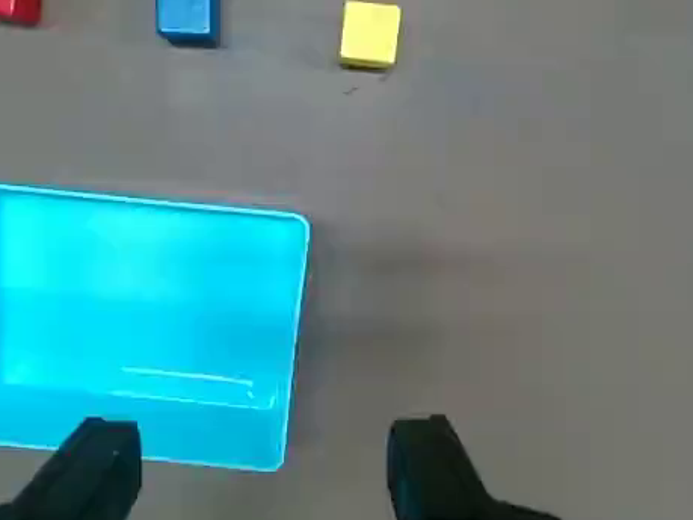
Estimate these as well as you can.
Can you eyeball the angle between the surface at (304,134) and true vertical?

90 degrees

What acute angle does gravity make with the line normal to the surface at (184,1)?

2 degrees

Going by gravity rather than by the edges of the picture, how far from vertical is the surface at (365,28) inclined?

89 degrees

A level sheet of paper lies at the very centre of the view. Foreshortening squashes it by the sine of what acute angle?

77 degrees

